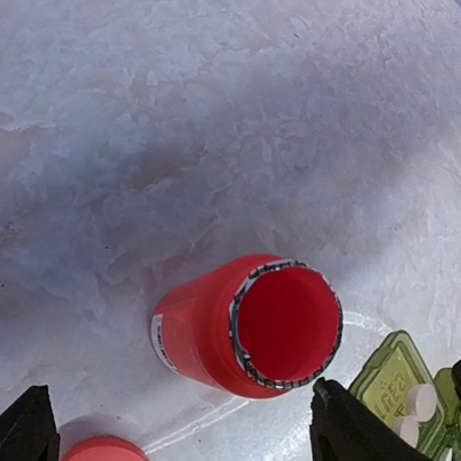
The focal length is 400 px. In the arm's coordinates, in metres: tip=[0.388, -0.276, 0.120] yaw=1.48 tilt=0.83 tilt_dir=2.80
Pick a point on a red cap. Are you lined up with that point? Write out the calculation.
Red cap: pixel (101, 455)
Going straight down, the gripper lands at: (128, 375)
Offset right in the picture ≈ -0.016 m
Offset up in the picture ≈ -0.041 m
Picture right, in the arm's axes = (cos(yaw), sin(yaw)) = (cos(1.48), sin(1.48)) = (0.091, 0.996)
Picture up, in the arm's axes = (-sin(yaw), cos(yaw)) = (-0.996, 0.091)
Move = offset right × picture right + offset up × picture up = -0.016 × (0.091, 0.996) + (-0.041) × (-0.996, 0.091) = (0.039, -0.020) m
Target = tip + move = (0.388, -0.276) + (0.039, -0.020) = (0.427, -0.296) m
Distance to move = √(0.039² + (-0.020)²) = 0.044 m
Lined up (within 0.02 m)? 0.044 ≥ 0.02, so no
